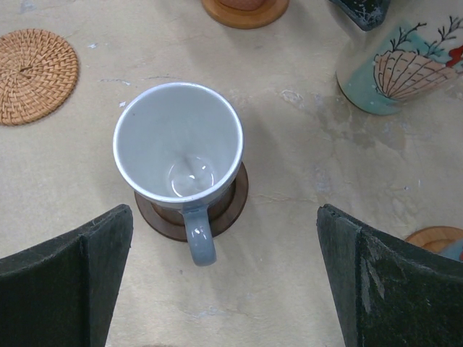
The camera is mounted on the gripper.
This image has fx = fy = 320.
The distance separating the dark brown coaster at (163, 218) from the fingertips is 10.3 cm.
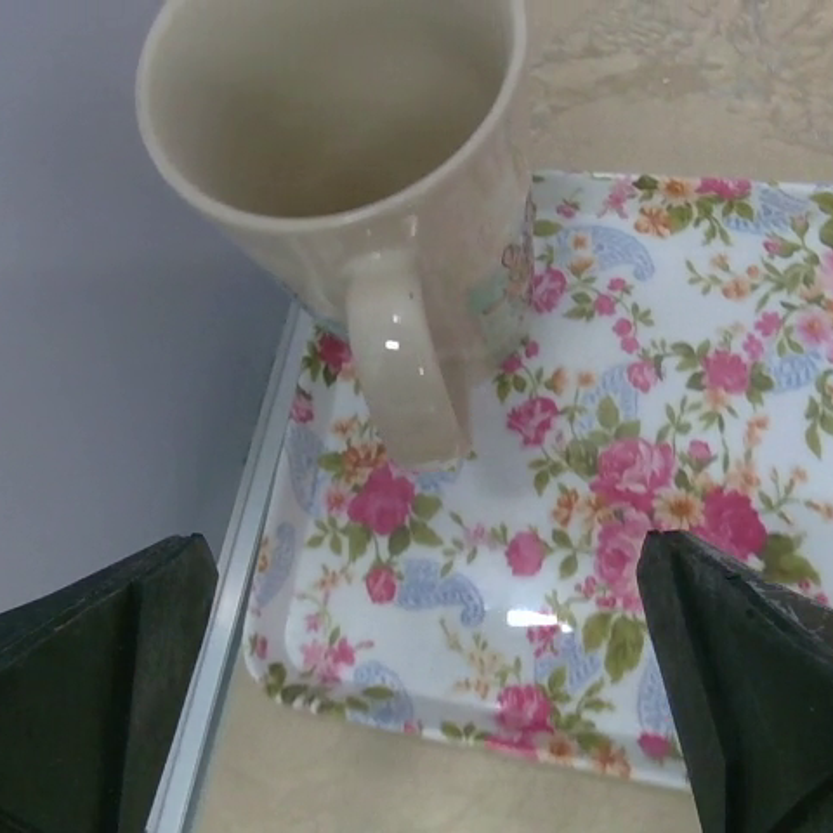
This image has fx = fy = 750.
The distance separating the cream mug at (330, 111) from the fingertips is 14.3 cm.
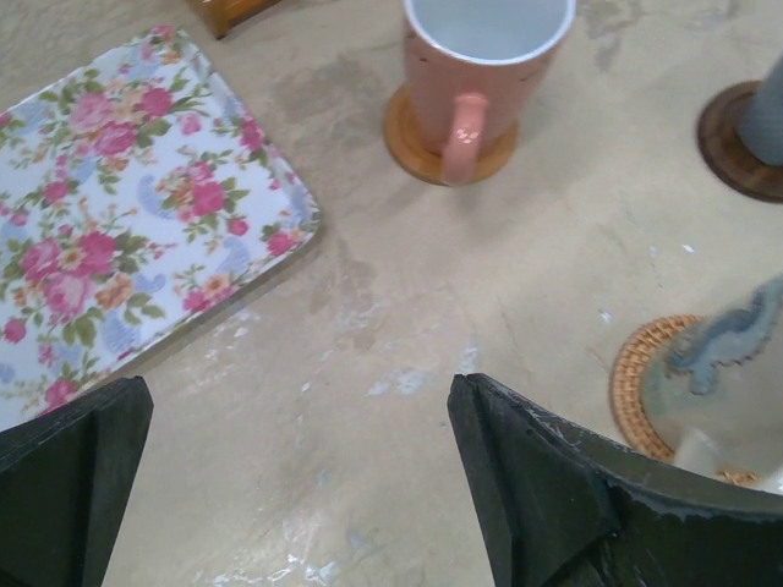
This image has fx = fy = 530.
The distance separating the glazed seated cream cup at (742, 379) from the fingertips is 17.8 cm.
